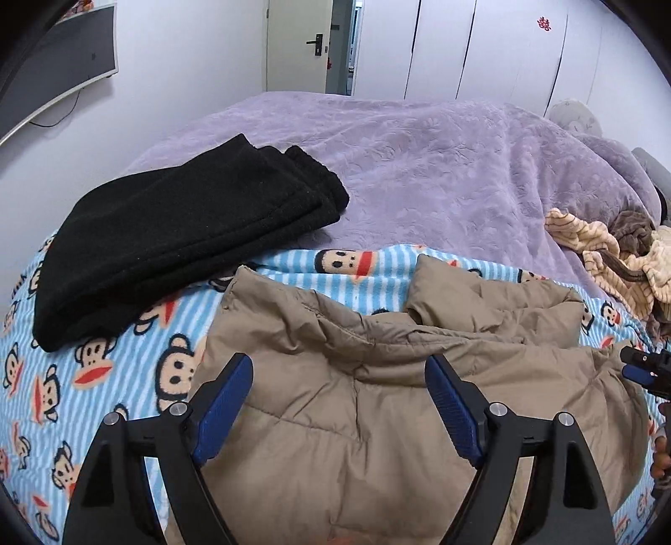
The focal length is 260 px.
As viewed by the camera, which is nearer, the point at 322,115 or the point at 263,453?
the point at 263,453

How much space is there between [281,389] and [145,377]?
0.151 m

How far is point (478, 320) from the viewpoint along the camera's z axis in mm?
216

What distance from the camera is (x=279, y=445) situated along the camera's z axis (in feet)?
0.510

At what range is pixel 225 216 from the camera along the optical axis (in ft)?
0.954

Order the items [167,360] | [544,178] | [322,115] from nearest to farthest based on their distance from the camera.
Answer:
[167,360], [544,178], [322,115]

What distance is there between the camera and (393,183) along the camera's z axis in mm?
418

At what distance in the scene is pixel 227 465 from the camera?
0.134 m

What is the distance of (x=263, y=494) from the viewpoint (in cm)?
12.7

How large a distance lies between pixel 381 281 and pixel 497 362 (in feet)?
0.511

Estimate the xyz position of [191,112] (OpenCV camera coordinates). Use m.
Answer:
(-0.891, -1.059, 1.117)

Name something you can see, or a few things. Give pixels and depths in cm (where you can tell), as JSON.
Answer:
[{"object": "blue striped monkey-print blanket", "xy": [126, 369], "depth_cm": 19.2}, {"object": "tan padded jacket", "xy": [377, 403], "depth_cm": 18.8}, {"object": "purple bedspread", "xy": [419, 168], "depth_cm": 46.1}, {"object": "monitor", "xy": [54, 71]}, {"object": "folded black garment", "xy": [180, 235], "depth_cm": 25.5}]

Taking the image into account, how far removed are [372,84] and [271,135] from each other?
1472mm

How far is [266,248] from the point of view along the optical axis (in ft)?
0.961

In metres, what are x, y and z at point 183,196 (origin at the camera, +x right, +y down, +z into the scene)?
(-0.221, -0.128, 0.308)

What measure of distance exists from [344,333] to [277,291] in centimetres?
6.1

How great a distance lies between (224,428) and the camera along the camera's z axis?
77 millimetres

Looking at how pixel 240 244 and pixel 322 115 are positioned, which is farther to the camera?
pixel 322 115
